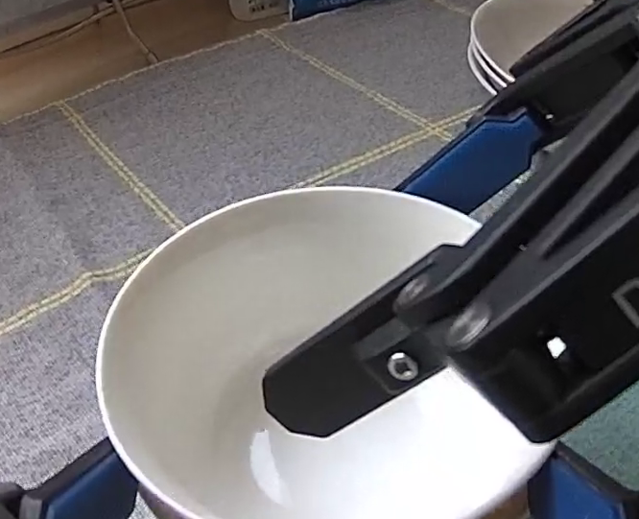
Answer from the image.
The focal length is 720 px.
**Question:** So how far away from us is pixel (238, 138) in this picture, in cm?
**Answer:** around 37.1 centimetres

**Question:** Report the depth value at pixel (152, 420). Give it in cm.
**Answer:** around 15.5 centimetres

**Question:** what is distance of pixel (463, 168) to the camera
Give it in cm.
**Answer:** around 18.9 centimetres

